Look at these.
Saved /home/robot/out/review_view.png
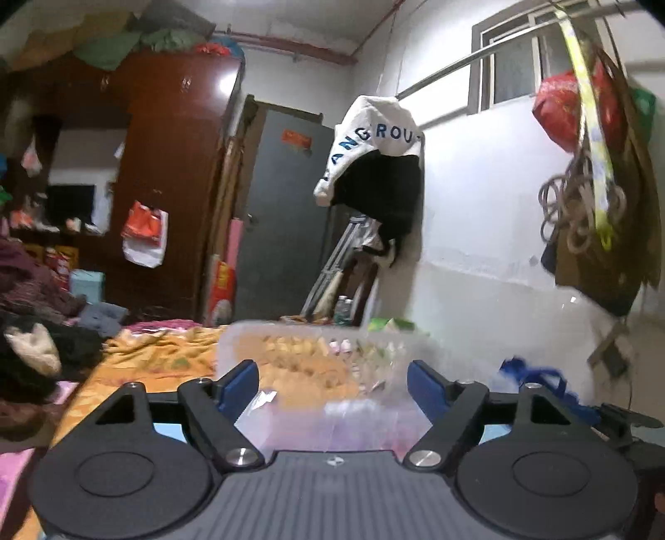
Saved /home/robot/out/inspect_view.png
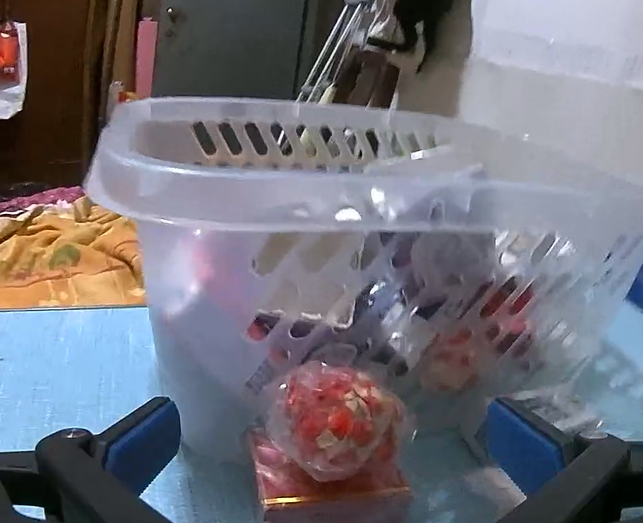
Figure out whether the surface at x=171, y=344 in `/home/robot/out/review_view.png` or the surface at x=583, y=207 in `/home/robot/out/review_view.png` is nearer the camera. The surface at x=583, y=207 in `/home/robot/out/review_view.png`
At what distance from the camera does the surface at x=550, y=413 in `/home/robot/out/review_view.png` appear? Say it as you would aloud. Seven centimetres
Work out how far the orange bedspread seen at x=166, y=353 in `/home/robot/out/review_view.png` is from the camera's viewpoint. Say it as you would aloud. Ninety-eight centimetres
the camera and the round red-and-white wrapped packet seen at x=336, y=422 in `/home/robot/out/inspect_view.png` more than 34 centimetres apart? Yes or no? No
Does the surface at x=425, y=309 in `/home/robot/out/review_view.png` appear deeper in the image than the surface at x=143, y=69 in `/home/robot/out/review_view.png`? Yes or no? No
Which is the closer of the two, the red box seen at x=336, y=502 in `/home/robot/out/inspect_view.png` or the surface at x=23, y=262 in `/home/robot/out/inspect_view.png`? The red box seen at x=336, y=502 in `/home/robot/out/inspect_view.png`
